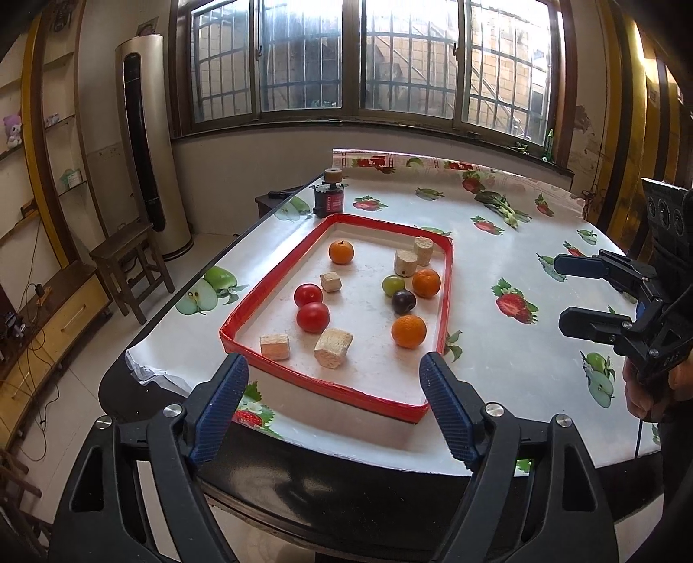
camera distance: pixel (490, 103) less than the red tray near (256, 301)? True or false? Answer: false
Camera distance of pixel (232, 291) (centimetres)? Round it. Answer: approximately 33 centimetres
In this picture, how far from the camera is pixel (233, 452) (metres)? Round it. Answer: approximately 0.16 metres
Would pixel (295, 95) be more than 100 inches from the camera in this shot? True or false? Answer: false
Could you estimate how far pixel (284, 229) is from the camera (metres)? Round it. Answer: approximately 0.45 metres
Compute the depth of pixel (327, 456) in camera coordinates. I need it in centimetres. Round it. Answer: approximately 16 centimetres
